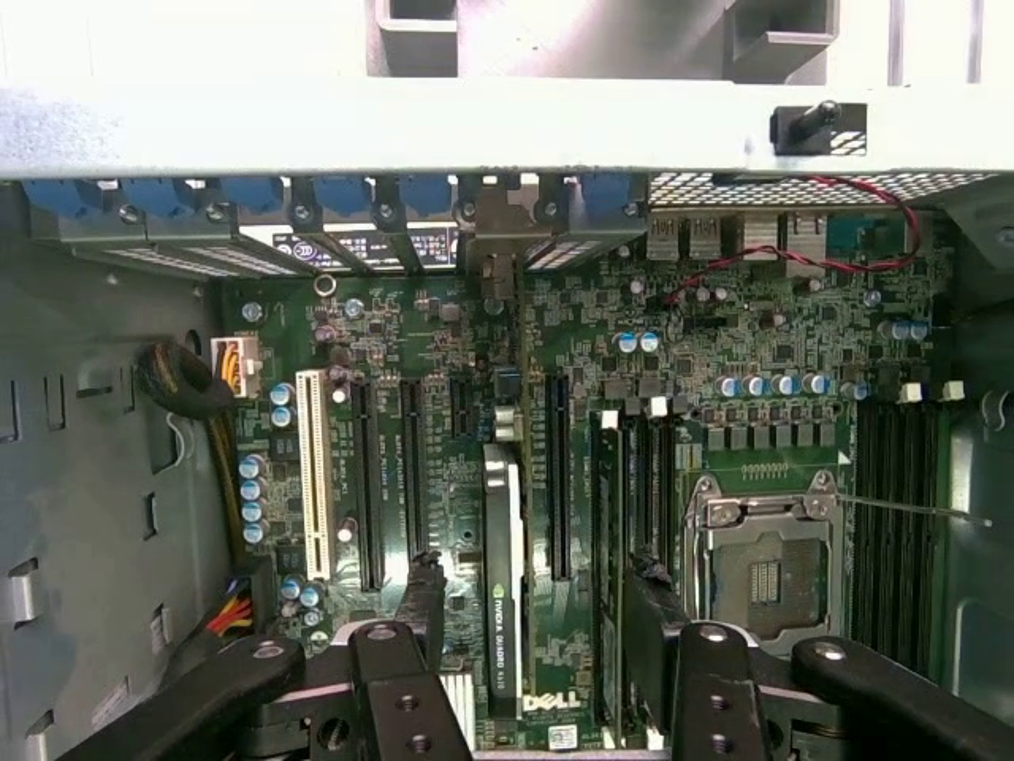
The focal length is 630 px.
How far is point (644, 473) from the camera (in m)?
0.273
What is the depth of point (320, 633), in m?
0.270
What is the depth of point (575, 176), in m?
0.152
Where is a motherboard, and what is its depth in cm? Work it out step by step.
Position in the image: (667, 420)
Endpoints: (245, 522), (856, 463)
Size in the image = √((856 - 245)² + (522 - 463)²) = 614 px
Real size ≈ 27.2 cm
Depth = focal length × real size / size in the image = 630 × 27.2 / 614 = 27.9 cm
